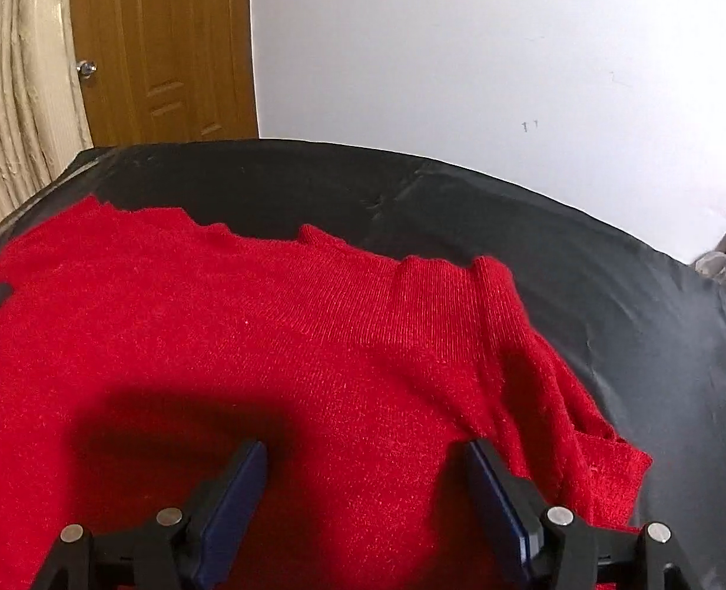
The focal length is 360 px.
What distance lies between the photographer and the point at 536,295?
0.685ft

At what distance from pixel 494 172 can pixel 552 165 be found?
0.814ft

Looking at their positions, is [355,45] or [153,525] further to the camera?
[355,45]

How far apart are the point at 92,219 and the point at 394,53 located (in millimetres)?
1458

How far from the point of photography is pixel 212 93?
143.2 centimetres

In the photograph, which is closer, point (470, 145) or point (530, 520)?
point (530, 520)

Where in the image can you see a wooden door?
(166,40)

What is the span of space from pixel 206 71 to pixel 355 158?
1502mm

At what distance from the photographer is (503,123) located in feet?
4.122

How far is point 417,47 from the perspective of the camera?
1234 mm

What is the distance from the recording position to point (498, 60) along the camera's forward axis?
3.675ft

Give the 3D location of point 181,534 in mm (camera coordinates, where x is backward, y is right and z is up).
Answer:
(-64, -43, -54)

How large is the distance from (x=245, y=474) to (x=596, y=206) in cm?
155.5

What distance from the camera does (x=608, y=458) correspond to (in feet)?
0.347

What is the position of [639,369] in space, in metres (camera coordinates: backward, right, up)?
(-0.165, 0.162, -0.037)

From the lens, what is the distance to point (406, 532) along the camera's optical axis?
0.095 meters

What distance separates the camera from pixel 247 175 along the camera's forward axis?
0.342 meters

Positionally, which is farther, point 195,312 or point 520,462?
point 195,312
